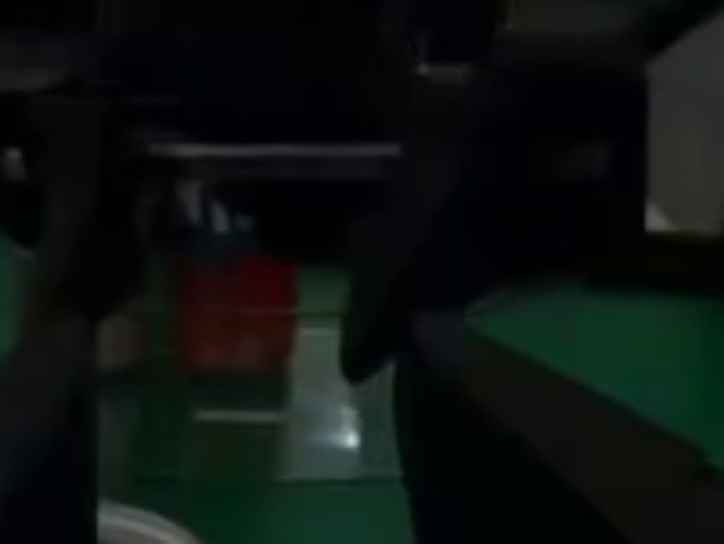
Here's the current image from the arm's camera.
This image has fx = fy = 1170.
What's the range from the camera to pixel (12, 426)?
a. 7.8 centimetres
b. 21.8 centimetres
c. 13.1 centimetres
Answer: a. 7.8 centimetres
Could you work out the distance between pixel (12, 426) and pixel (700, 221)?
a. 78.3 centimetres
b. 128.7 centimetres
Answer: a. 78.3 centimetres
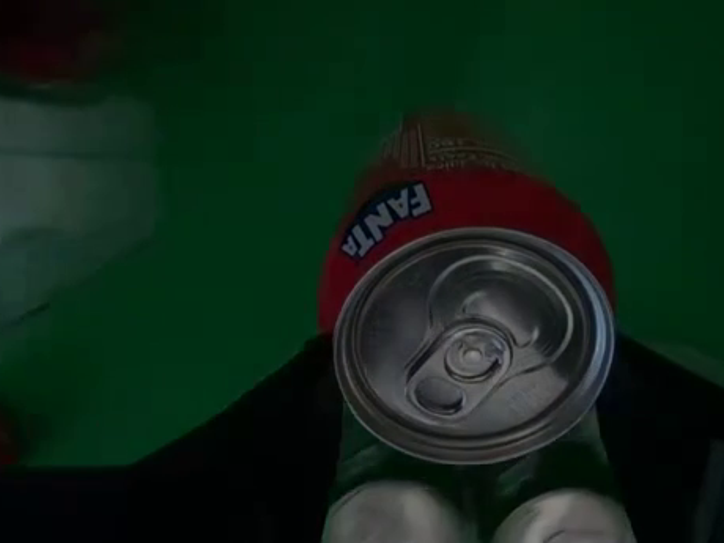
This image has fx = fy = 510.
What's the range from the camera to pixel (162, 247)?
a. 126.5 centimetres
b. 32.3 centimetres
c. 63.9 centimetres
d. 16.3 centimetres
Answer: b. 32.3 centimetres
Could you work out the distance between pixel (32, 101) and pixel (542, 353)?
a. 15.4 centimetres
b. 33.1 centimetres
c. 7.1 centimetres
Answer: b. 33.1 centimetres
